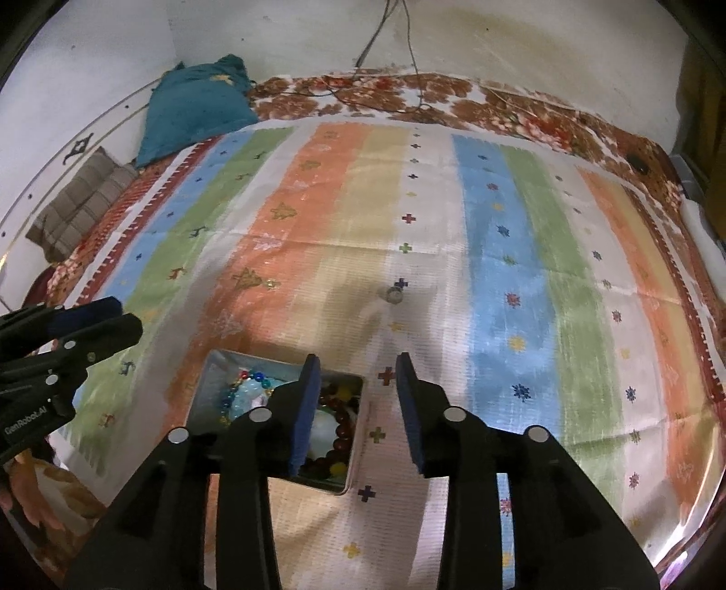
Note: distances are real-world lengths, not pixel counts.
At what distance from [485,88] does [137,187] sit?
1053 mm

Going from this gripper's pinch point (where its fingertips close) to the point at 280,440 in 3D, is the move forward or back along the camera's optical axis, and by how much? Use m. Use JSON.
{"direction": "back", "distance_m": 0.058}

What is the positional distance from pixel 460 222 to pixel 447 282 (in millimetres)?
114

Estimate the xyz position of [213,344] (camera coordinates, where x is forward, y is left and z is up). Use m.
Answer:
(0.279, 0.168, -0.053)

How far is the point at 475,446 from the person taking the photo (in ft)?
0.214

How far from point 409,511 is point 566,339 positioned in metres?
0.257

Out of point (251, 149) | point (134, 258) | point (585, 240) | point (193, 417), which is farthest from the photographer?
point (251, 149)

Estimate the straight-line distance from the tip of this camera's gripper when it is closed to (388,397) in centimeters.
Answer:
13.4

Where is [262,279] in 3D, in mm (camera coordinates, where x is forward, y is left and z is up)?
(333, 124, 22)

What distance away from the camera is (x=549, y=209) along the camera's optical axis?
394 millimetres

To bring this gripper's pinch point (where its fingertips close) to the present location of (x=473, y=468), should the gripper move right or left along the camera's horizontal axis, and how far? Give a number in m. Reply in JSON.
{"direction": "right", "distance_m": 0.027}

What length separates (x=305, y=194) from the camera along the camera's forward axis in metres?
0.427

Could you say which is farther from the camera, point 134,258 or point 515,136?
point 515,136

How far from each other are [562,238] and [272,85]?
3.263 ft

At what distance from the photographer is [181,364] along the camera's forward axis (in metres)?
0.265

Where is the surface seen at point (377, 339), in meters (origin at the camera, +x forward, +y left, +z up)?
(0.284, -0.015, -0.044)

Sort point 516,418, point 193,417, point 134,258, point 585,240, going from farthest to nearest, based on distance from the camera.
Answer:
1. point 134,258
2. point 585,240
3. point 516,418
4. point 193,417

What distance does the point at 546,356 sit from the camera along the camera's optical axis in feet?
0.845

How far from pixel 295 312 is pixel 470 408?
0.209 meters

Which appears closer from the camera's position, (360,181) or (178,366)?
(178,366)

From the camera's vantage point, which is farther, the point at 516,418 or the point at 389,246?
the point at 389,246

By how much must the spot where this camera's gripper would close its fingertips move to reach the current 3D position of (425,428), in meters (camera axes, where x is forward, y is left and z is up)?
(-0.053, -0.018, -0.003)

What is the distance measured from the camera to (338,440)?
219 millimetres

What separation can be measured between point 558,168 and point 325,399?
2.201 feet

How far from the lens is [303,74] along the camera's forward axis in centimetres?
76.0

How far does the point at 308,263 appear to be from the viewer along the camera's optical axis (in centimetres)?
34.6

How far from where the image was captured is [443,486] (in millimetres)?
188
